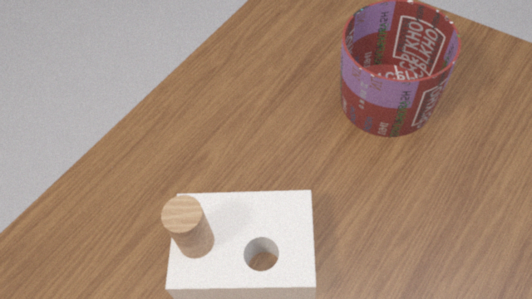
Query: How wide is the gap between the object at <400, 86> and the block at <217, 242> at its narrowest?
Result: 3.8 inches
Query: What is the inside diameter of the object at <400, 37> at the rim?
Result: 3.8 inches
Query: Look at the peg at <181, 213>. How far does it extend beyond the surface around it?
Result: 2.1 inches
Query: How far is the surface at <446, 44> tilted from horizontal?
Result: 89°
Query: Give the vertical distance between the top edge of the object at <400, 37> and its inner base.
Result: 3.2 inches
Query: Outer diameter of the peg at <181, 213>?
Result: 1.2 inches
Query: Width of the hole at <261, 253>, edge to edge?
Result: 1.1 inches
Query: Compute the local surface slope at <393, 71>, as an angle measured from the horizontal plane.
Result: 0°
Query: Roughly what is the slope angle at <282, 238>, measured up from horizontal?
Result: 0°
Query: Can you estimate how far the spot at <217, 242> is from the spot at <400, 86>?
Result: 7.8 inches
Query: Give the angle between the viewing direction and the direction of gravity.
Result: 33°
